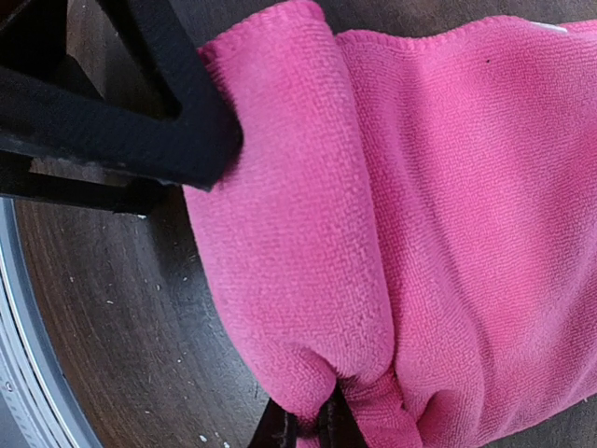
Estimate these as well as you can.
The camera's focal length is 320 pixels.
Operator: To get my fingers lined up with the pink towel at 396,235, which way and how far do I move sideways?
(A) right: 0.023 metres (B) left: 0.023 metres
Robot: A
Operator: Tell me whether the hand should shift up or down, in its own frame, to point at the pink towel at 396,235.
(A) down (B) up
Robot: B
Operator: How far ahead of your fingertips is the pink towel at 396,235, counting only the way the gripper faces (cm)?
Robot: 1.0 centimetres
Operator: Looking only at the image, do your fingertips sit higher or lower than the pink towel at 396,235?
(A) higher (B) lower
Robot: B
